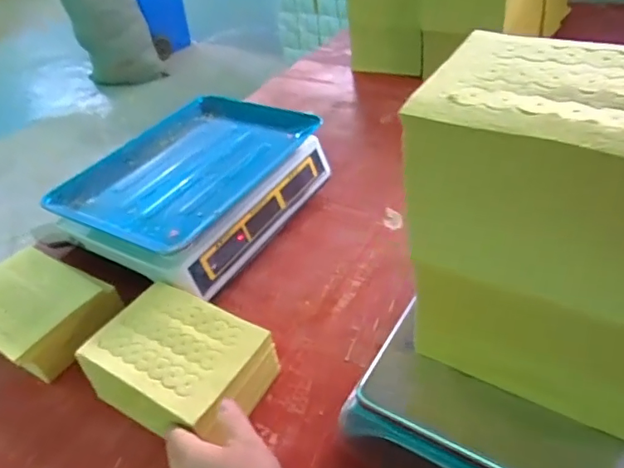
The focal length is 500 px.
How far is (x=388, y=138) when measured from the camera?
88.3 cm

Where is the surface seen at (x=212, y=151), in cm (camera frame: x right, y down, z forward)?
(-13.8, -11.5, 70.1)

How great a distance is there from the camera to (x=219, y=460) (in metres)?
0.36

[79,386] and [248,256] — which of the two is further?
[248,256]

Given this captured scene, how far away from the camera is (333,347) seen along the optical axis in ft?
1.78

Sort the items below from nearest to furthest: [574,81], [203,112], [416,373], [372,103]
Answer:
[574,81] → [416,373] → [203,112] → [372,103]

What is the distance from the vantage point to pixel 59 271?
0.61m

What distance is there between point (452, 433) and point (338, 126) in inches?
24.61

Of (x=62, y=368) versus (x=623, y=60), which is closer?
(x=623, y=60)

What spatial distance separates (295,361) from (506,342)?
249 mm

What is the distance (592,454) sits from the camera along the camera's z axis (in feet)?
1.16

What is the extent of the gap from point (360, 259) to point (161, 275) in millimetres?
246

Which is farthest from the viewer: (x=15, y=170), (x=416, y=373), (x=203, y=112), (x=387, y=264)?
(x=15, y=170)

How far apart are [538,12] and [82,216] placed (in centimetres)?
99.3

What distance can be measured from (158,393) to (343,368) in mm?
187

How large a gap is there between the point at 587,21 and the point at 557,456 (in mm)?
1142

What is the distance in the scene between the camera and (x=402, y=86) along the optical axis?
1.02m

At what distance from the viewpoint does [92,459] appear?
48.3cm

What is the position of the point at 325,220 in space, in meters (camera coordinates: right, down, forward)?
(0.020, -0.020, 0.717)

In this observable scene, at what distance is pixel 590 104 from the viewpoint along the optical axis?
10.26 inches

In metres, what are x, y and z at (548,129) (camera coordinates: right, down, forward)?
(0.117, -0.052, 0.248)

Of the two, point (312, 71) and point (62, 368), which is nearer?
point (62, 368)

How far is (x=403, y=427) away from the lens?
0.37 m
